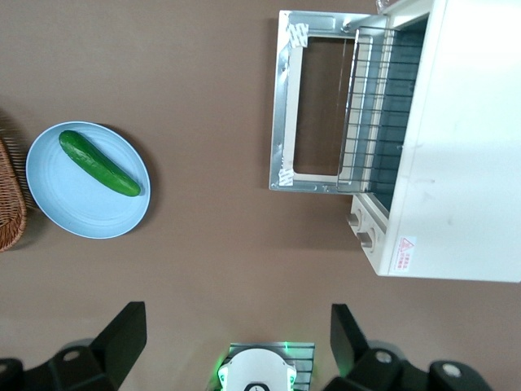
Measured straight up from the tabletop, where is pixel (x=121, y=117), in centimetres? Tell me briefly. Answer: Relative to the tabletop, the height of pixel (x=121, y=117) is 0.0 cm.
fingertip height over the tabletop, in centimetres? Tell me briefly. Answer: The fingertips are 44.6 cm off the tabletop.
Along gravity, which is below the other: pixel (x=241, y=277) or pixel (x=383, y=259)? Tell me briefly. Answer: The one that's lower is pixel (x=241, y=277).
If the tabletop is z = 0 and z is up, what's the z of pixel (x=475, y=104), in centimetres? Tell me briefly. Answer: Pixel (x=475, y=104) is 21.0 cm above the tabletop.
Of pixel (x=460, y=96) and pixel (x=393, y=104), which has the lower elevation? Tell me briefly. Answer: Of pixel (x=460, y=96) and pixel (x=393, y=104), pixel (x=393, y=104) is lower.
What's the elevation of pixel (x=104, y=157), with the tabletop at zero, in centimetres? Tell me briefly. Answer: Relative to the tabletop, the height of pixel (x=104, y=157) is 2.1 cm.
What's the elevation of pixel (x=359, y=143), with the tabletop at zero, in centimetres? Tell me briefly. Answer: Relative to the tabletop, the height of pixel (x=359, y=143) is 4.4 cm.
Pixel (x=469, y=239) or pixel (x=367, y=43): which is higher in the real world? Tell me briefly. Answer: The one that's higher is pixel (x=469, y=239).
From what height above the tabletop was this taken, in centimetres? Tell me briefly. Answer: The lens's height over the tabletop is 57.4 cm.
